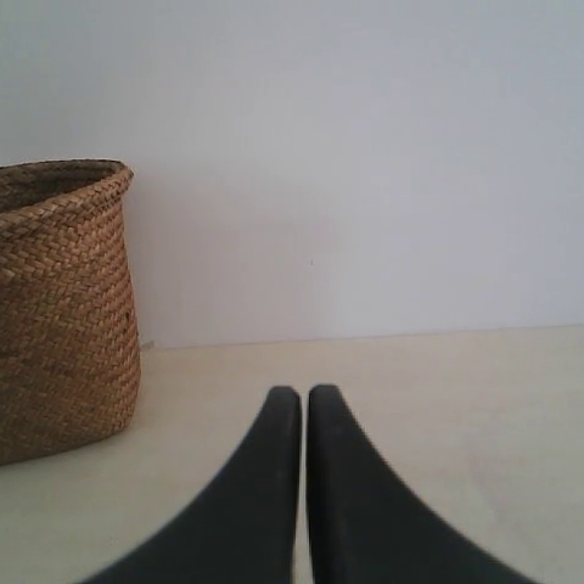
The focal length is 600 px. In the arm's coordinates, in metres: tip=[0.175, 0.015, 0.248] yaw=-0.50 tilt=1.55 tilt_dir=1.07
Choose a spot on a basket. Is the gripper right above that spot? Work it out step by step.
Basket: at (27, 309)
Going straight down, the gripper lands: below the picture
Gap right in the picture ≈ -0.230 m
Gap up in the picture ≈ 0.334 m
Picture right, in the arm's axes = (cos(yaw), sin(yaw)) = (cos(-0.50), sin(-0.50)) = (0.878, -0.479)
Picture up, in the arm's axes = (-sin(yaw), cos(yaw)) = (0.479, 0.878)
Move = gap right × picture right + gap up × picture up = -0.230 × (0.878, -0.479) + 0.334 × (0.479, 0.878) = (-0.042, 0.403) m
Target = tip + move = (0.175, 0.015) + (-0.042, 0.403) = (0.133, 0.418) m
Distance to move = √((-0.042)² + 0.403²) = 0.405 m
Lined up (within 0.02 m)? 0.405 ≥ 0.02, so no
